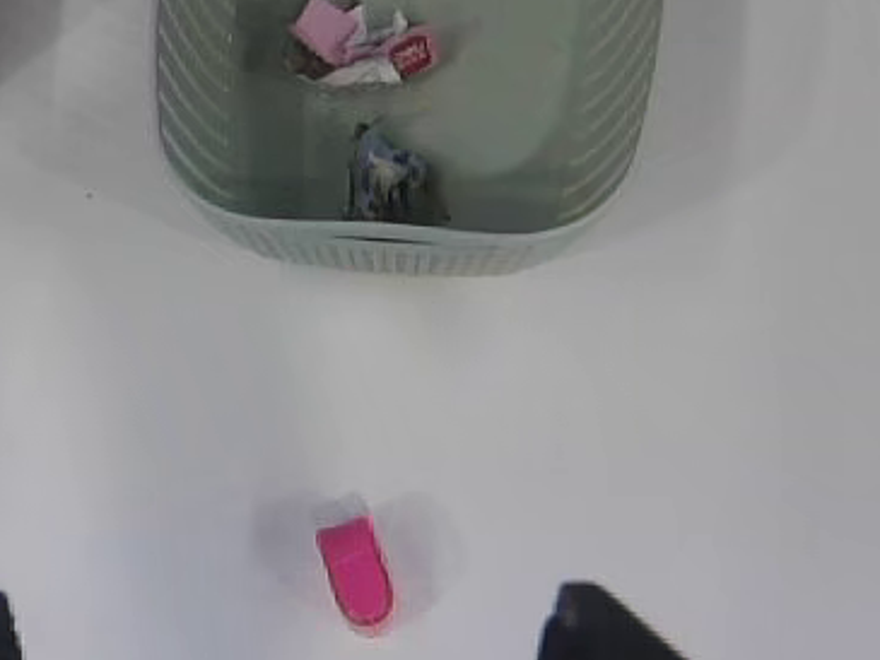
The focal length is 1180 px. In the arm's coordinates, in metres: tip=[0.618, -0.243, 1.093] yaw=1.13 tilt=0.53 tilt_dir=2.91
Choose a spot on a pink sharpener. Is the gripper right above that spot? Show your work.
Pink sharpener: at (350, 545)
Where the gripper would land: (357, 524)
Offset right in the image ≈ -0.002 m
Offset up in the image ≈ -0.008 m
Image right, in the arm's axes = (cos(yaw), sin(yaw)) = (cos(1.13), sin(1.13)) = (0.427, 0.904)
Image up, in the arm's axes = (-sin(yaw), cos(yaw)) = (-0.904, 0.427)
Move = offset right × image right + offset up × image up = -0.002 × (0.427, 0.904) + (-0.008) × (-0.904, 0.427) = (0.006, -0.005) m
New position = tip + move = (0.618, -0.243) + (0.006, -0.005) = (0.624, -0.248) m
Length of the move = √(0.006² + (-0.005)²) = 0.008 m
Lined up (within 0.02 m)? 0.008 < 0.02, so yes
